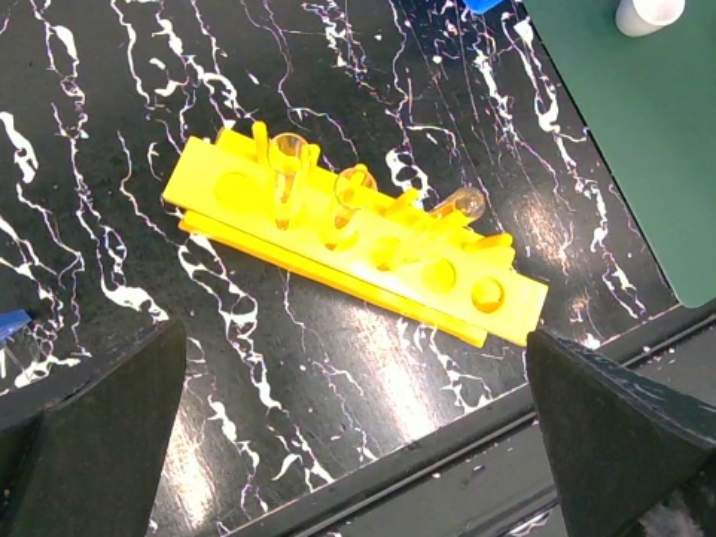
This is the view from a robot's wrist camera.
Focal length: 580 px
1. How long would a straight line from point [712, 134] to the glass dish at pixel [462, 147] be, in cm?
This photo doesn't show any glass dish.
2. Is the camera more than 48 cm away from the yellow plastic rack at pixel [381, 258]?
No
